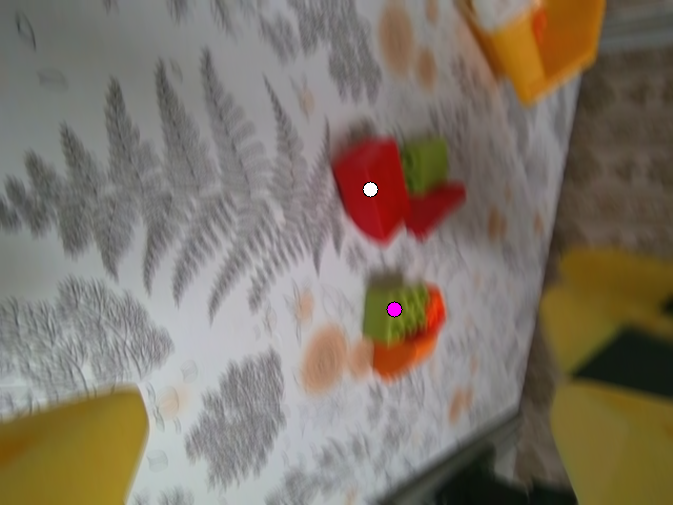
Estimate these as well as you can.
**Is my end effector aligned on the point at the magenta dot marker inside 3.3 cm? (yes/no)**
No.

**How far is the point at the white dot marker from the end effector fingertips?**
12.9 cm.

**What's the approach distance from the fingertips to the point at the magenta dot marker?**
14.4 cm.

